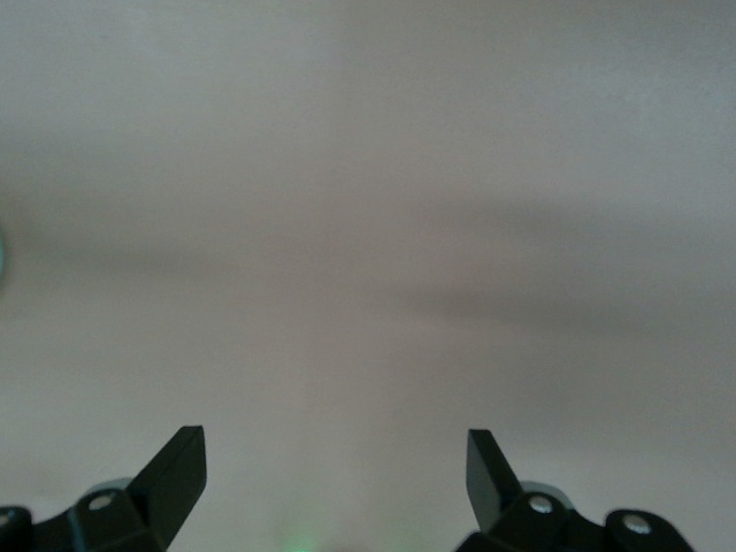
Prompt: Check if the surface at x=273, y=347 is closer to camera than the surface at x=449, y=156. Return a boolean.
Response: false

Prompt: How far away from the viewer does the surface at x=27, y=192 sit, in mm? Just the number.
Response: 464

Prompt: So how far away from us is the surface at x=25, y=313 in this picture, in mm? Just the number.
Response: 513

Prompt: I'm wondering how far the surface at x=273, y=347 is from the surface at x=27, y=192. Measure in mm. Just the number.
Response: 308

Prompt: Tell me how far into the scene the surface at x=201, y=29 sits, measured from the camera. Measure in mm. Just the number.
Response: 411

